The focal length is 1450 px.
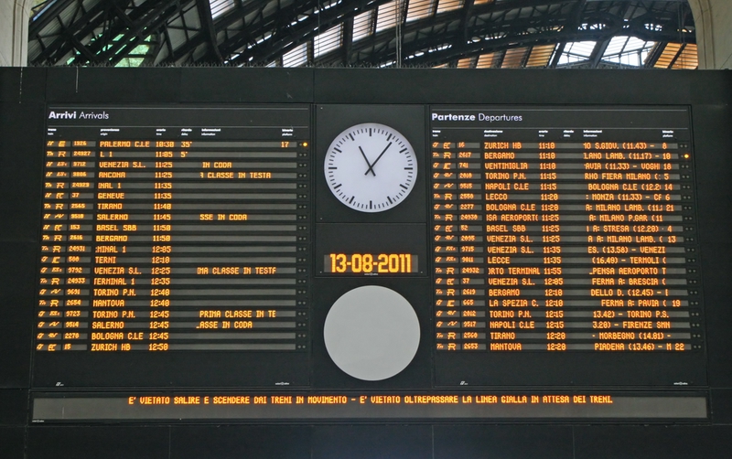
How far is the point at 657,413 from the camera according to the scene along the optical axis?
34.2 ft

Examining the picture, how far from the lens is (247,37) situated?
30.7m

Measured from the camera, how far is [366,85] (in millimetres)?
11102

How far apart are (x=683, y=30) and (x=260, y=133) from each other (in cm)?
2864

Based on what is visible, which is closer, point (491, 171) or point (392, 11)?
point (491, 171)

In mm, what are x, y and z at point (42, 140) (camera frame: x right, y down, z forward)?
(-2420, -668, 10867)

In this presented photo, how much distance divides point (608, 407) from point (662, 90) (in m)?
2.53

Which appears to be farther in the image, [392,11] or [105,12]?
[392,11]

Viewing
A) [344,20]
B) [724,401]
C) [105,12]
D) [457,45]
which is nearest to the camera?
[724,401]

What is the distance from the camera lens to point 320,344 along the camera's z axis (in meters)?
10.5

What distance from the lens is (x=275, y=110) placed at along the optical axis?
10992 millimetres

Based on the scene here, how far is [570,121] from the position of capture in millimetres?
11070

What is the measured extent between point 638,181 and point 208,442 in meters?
3.73

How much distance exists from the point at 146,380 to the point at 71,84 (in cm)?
238

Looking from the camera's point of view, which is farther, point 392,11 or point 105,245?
point 392,11

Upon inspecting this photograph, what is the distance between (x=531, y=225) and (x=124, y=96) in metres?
3.21

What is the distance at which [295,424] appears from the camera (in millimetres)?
10336

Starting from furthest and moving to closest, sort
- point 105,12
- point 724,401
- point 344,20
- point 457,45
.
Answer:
point 457,45 → point 344,20 → point 105,12 → point 724,401

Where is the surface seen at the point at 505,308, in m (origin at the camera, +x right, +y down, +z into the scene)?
(1.02, 0.58, 10.59)

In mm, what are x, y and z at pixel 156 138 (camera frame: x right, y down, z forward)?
(-1566, -682, 10875)

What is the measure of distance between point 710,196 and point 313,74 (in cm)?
314

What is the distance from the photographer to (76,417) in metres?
10.3

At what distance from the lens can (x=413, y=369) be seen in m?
10.5
